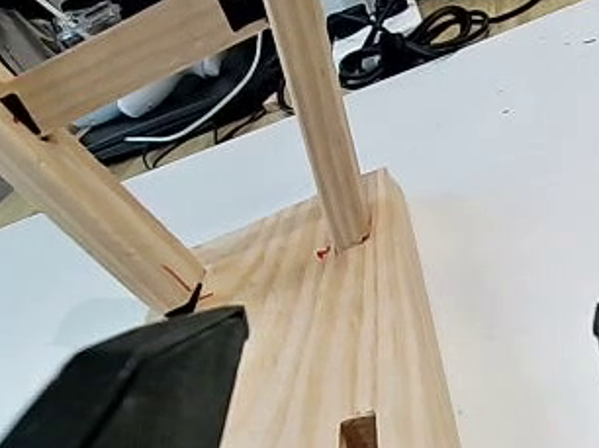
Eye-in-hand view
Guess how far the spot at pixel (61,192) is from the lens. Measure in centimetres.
The spot at pixel (61,192) sits about 27.9 cm away.

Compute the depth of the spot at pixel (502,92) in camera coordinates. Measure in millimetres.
Depth: 386 mm.

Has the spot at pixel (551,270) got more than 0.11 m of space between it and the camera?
yes

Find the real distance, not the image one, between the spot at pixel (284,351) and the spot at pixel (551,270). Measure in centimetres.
Just about 11.2 cm.

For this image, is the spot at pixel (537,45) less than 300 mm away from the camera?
no

